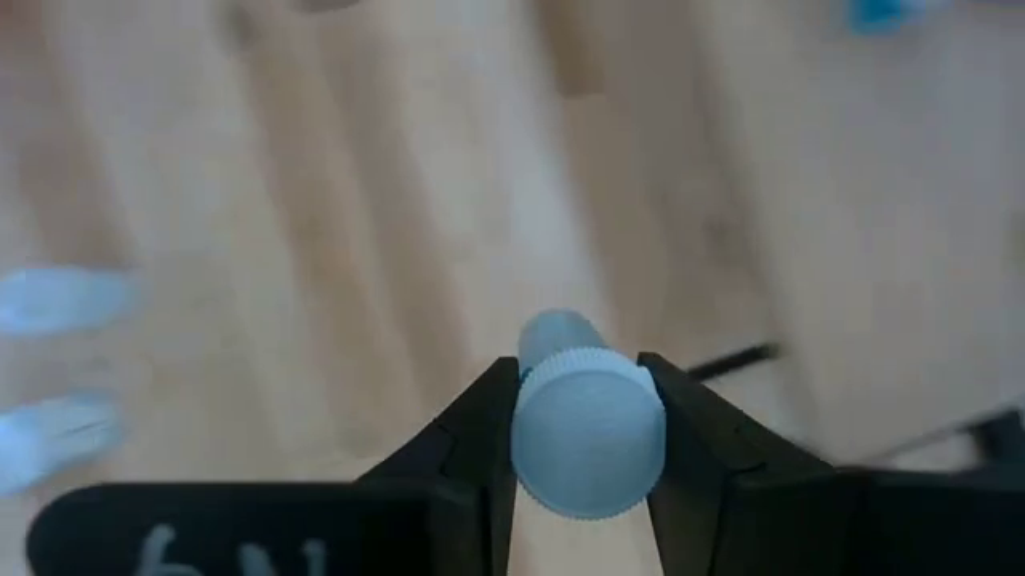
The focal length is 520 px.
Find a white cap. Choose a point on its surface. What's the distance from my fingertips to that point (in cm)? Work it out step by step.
Where the fingertips would meet: at (569, 381), depth ≈ 10.9 cm
White cap: at (588, 416), depth ≈ 8.0 cm
Forward = object depth - fingertip depth = 8.0 - 10.9 = -2.9 cm
Right of the fingertips ≈ 0.0 cm
Down from the fingertips ≈ 0.1 cm
Straight-line distance = sqrt(forward^2 + right^2 + down^2) = sqrt((-2.9)^2 + 0.0^2 + 0.1^2) = 2.9 cm
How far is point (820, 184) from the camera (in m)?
0.186
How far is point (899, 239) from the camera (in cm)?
19.0
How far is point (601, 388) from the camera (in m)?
0.080
